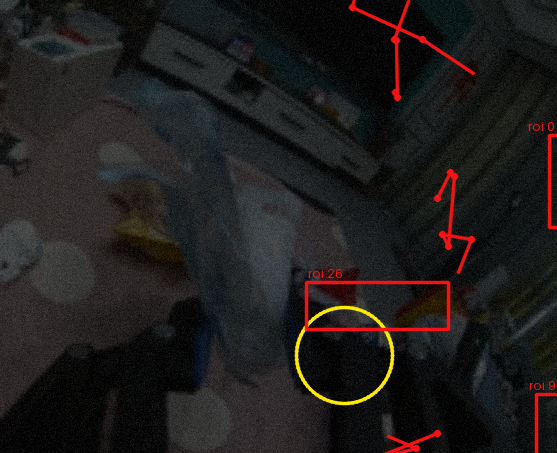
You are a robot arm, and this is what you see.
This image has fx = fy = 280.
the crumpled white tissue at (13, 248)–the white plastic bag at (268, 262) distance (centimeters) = 23.2
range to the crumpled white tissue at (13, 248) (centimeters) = 16.3
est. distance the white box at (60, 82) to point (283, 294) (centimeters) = 36.9
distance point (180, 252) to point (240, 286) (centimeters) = 20.4
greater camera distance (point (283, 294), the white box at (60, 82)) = white box at (60, 82)
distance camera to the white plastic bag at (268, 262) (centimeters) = 10.1
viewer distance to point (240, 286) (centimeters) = 9.4
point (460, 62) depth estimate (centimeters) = 188.8
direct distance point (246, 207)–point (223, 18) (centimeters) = 184.7
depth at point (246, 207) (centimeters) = 11.2
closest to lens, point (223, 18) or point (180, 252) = point (180, 252)
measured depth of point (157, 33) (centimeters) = 131.7
